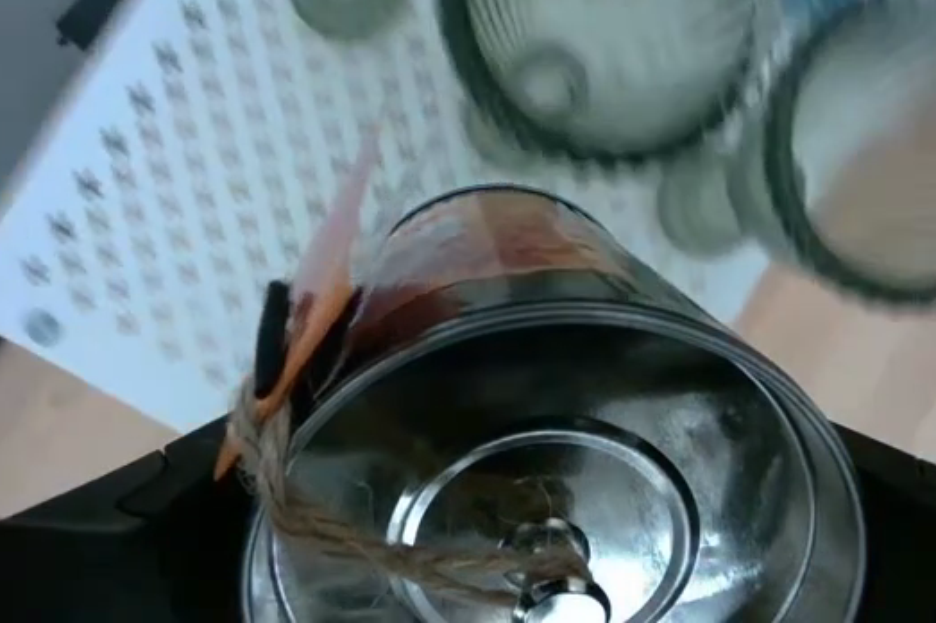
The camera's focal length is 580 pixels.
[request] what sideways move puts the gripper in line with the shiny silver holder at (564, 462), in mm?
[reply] Right 3 millimeters.
